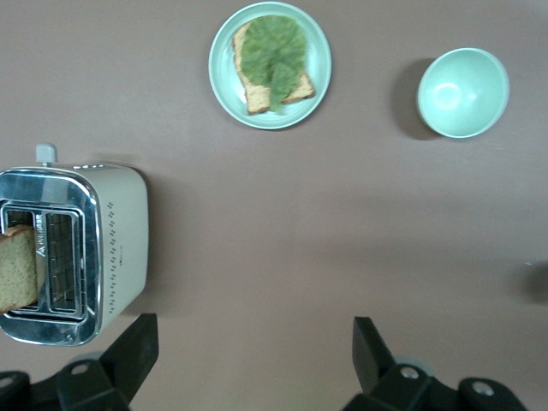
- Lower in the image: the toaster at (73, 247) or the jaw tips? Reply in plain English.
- The jaw tips are lower in the image.
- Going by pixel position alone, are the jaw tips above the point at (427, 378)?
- Yes.
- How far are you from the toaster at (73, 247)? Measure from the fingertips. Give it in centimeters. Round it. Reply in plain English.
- Measured at the fingertips, my distance to the toaster at (73, 247) is 39 cm.
